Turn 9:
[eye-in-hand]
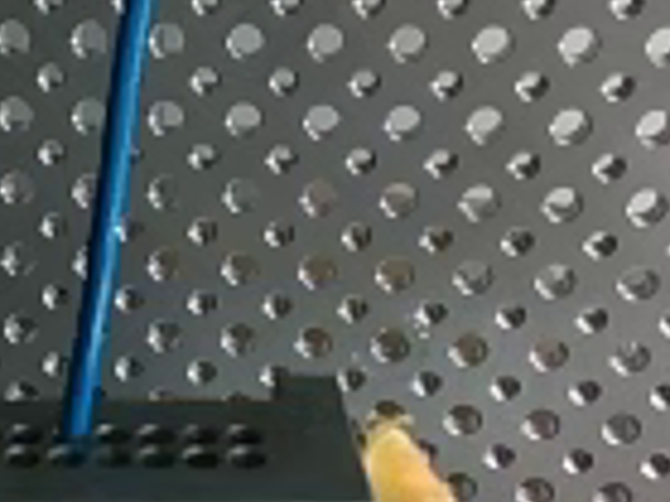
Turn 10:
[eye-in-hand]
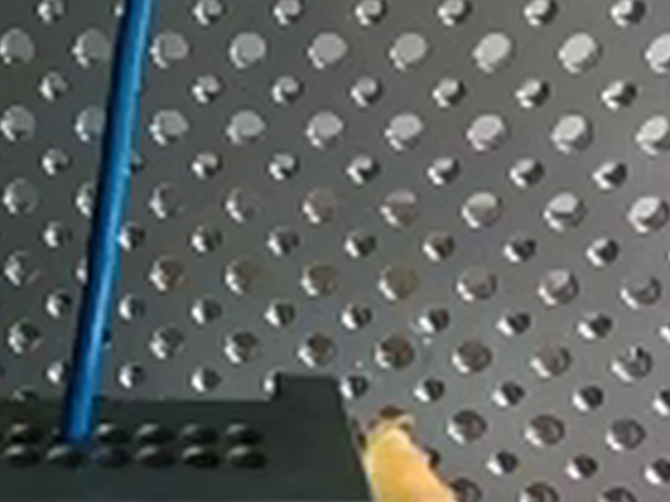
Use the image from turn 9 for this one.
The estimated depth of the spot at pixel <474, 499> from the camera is 40.8 cm.
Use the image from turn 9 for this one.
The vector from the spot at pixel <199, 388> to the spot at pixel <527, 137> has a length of 10.9 cm.
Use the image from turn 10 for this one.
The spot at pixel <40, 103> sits 37.2 cm from the camera.
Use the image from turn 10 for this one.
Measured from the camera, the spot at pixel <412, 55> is 37.1 cm away.
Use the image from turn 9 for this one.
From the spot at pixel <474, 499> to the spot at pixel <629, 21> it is 13.3 cm.
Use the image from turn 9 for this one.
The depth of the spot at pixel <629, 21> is 36.8 cm.
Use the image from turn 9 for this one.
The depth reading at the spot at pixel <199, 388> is 39.8 cm.
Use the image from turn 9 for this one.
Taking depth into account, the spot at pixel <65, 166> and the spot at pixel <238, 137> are 4.6 cm apart.
